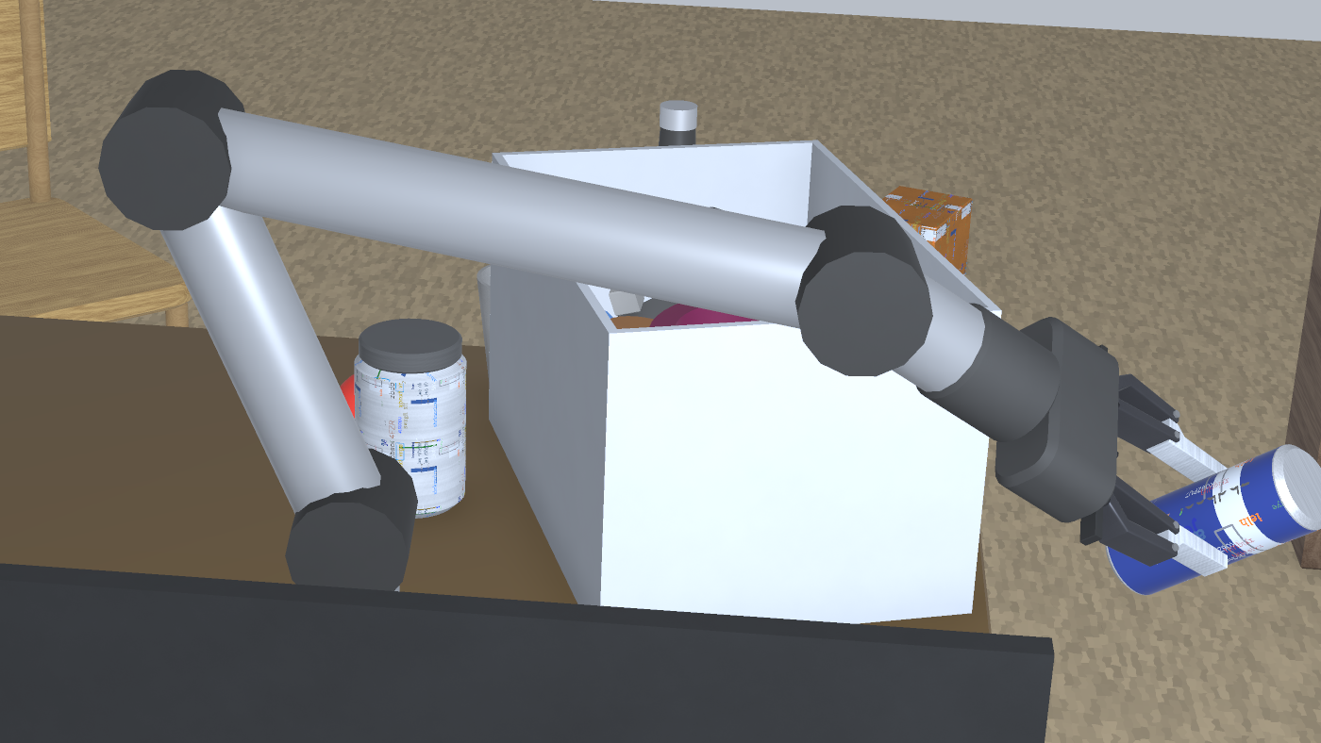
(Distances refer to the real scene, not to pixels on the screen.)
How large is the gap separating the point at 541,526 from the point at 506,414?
0.14m

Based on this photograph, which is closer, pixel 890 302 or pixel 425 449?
pixel 890 302

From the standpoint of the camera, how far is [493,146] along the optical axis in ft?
16.72

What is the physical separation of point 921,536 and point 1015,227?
3.21m

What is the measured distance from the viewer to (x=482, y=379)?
6.465 ft

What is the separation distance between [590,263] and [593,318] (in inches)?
8.94

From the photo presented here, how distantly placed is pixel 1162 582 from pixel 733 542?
27.8 cm

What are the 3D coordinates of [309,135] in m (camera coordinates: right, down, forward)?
(-0.192, -0.129, 1.308)

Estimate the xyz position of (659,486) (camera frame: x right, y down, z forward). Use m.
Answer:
(-0.001, 0.073, 1.523)

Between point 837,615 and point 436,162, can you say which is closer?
point 436,162

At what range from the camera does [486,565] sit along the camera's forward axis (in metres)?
1.66

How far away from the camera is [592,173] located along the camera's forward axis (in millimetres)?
1833

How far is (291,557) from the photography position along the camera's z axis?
1.39 meters

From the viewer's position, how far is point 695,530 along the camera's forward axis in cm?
154.2

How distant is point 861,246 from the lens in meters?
1.25

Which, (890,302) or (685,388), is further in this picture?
(685,388)

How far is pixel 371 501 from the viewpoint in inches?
54.54

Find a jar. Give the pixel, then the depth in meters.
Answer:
[415, 404], 1.684 meters
